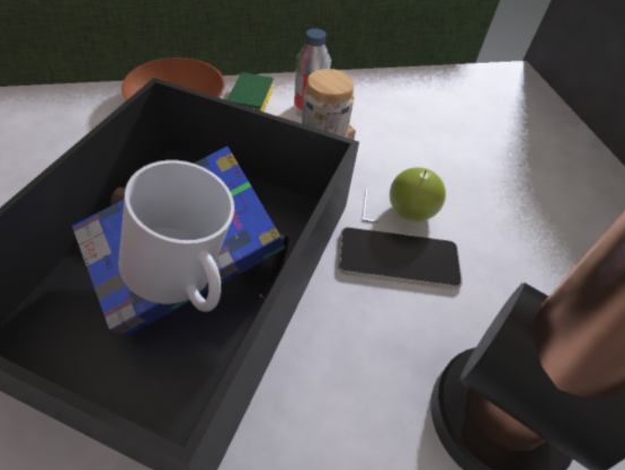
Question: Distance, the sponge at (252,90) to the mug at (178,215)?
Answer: 389 mm.

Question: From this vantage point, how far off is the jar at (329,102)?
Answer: 616 mm.

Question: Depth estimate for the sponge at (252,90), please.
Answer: 777 mm.

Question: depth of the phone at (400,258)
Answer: 599 mm.

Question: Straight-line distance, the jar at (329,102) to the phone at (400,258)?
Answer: 231 mm.

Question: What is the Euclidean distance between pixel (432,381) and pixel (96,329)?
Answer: 379 mm.

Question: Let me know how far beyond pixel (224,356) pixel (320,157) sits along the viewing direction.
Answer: 101 mm.

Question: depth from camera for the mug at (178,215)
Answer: 464 mm.

